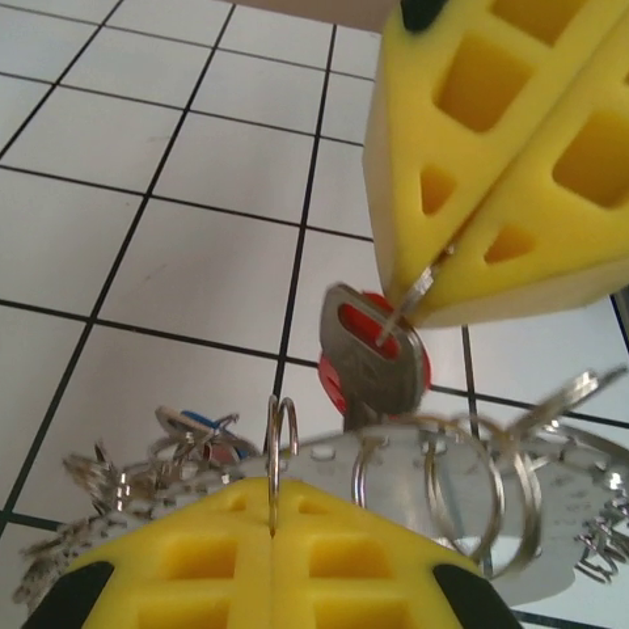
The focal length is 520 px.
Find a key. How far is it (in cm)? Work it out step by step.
Location: (383, 379)
Opposite edges: (355, 291), (391, 414)
Span in pixels = sqrt((391 - 355)^2 + (414 - 291)^2) = 128 px
True span: about 2.3 cm
Distance = focal length * true span / span in pixels = 520 * 2.3 / 128 = 9.3 cm
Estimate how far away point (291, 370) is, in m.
0.264
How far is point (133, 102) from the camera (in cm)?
38.4
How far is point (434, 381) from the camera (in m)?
0.270
